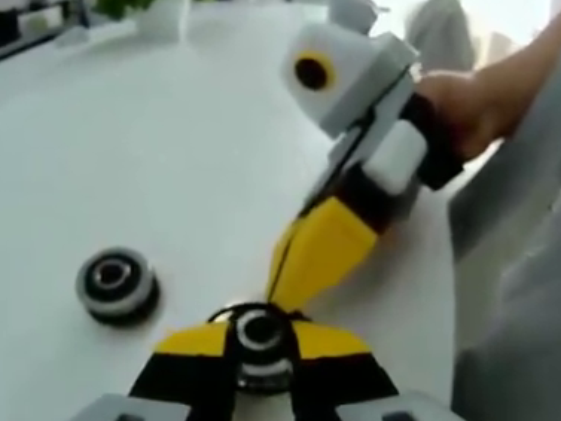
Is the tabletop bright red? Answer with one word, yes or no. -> No
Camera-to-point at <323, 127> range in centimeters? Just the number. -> 20.6
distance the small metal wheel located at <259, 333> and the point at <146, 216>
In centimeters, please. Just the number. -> 12.0
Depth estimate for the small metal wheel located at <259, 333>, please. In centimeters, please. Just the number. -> 12.7
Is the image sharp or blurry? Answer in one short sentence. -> The image is rather blurry.
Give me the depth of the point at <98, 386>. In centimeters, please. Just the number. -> 11.3
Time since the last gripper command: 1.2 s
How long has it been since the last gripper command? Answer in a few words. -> 1.2 s
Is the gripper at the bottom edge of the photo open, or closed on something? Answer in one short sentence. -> It looks closed on a round black and silver object.
